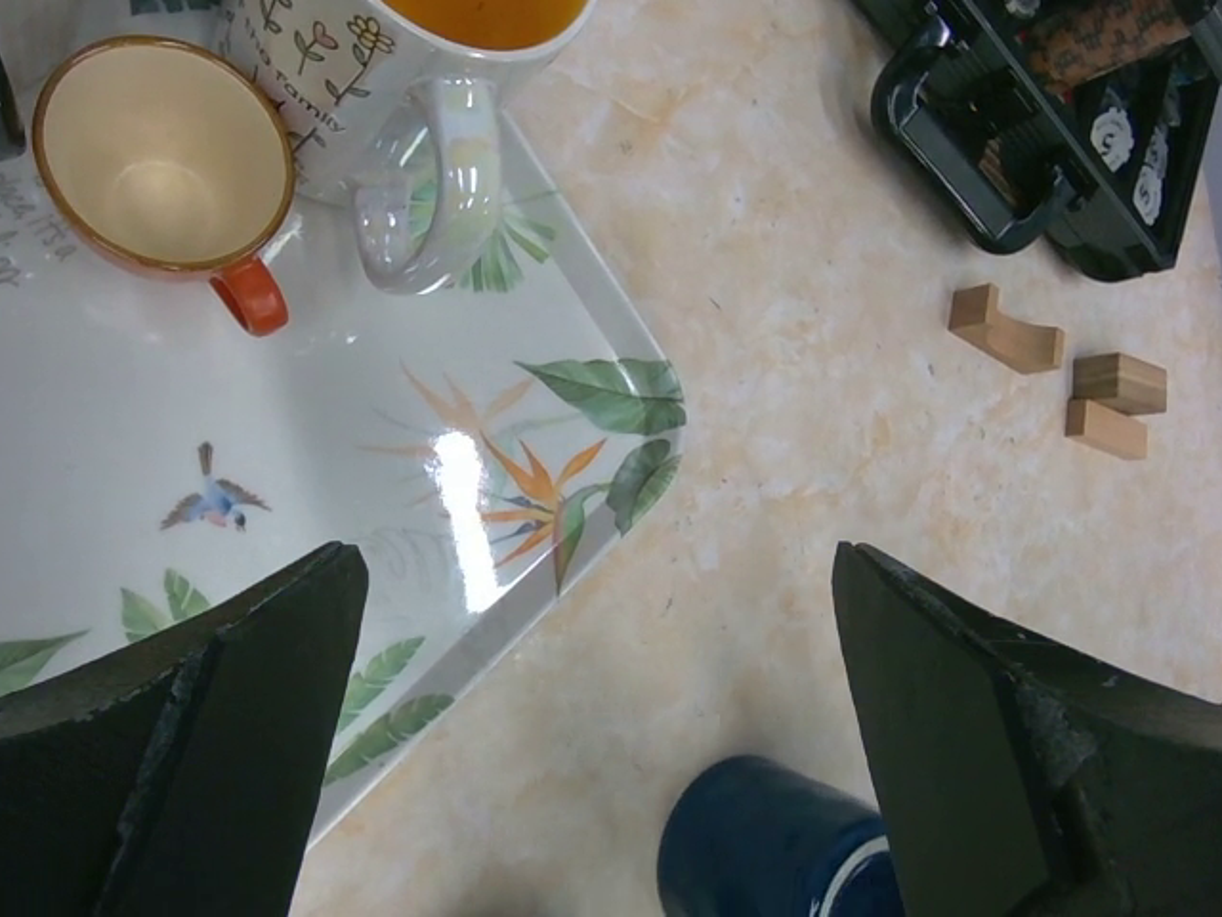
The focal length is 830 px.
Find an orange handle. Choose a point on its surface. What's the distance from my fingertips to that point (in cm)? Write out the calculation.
Where the fingertips would meet: pixel (596, 566), depth ≈ 14.9 cm
Orange handle: pixel (247, 287), depth ≈ 23.8 cm
Ahead = object depth - fingertip depth = 23.8 - 14.9 = 8.9 cm
Right of the fingertips ≈ -10.1 cm
Down from the fingertips ≈ -6.9 cm
Distance = √(ahead² + right² + down²) = √(8.9² + (-10.1)² + (-6.9)²) = 15.1 cm
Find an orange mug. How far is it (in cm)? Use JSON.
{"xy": [157, 132], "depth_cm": 25.8}
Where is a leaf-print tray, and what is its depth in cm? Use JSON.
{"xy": [62, 459], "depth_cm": 25.6}
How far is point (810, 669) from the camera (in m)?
0.416
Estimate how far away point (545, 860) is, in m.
0.338
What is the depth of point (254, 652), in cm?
10.2
